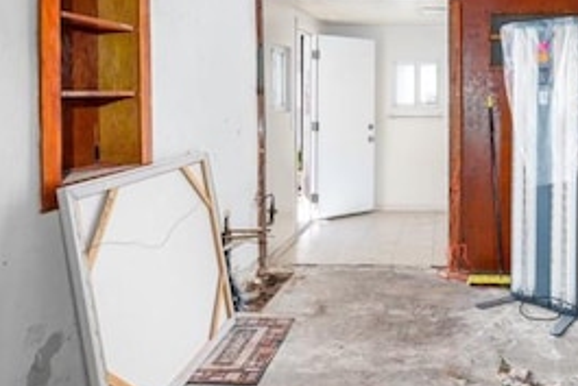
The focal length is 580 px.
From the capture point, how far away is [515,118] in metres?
3.18

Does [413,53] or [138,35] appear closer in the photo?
[138,35]

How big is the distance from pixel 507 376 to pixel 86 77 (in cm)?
219

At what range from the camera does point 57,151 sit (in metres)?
2.21

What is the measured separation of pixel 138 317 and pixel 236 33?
6.39ft

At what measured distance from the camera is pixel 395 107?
6.49 meters

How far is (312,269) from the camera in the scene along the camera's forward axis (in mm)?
4253

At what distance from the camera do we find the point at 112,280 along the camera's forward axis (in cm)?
230

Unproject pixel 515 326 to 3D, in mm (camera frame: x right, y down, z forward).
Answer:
(1210, 705, 2984)

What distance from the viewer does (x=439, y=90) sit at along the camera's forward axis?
6319 millimetres

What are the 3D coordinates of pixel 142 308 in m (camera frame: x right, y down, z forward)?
(-0.51, 0.41, 2.47)

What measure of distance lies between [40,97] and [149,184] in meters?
0.60

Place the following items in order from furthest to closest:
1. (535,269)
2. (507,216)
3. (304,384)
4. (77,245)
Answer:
(507,216) → (535,269) → (304,384) → (77,245)

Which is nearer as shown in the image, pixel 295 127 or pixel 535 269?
pixel 535 269

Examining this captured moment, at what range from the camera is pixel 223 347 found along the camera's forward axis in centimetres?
305

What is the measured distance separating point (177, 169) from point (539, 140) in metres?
1.93

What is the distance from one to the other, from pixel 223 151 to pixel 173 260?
104 cm

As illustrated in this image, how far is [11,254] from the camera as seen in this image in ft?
6.84

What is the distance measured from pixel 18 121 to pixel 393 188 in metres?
4.97

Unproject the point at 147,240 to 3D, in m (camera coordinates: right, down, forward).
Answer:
(-0.52, 0.17, 2.54)

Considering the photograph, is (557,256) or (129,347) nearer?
(129,347)

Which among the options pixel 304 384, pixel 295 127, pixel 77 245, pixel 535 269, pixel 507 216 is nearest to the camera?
pixel 77 245

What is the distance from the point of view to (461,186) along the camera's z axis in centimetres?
388
